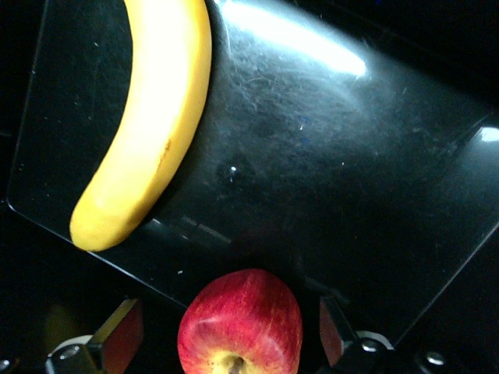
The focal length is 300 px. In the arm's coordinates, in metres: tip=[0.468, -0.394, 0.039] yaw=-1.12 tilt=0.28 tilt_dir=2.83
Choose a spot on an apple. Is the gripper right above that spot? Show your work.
Apple: at (240, 321)
Spot straight below the gripper: (232, 304)
Gap right in the image ≈ 0.007 m
Gap up in the image ≈ 0.001 m
Image right, in the arm's axes = (cos(yaw), sin(yaw)) = (cos(-1.12), sin(-1.12)) = (0.436, -0.900)
Image up, in the arm's axes = (-sin(yaw), cos(yaw)) = (0.900, 0.436)
Move = gap right * image right + gap up * image up = 0.007 * (0.436, -0.900) + 0.001 * (0.900, 0.436) = (0.004, -0.006) m
Target = tip + move = (0.468, -0.394) + (0.004, -0.006) = (0.472, -0.400) m
Length of the move = sqrt(0.004^2 + (-0.006)^2) = 0.007 m
Lined up (within 0.02 m)? 0.007 < 0.02, so yes
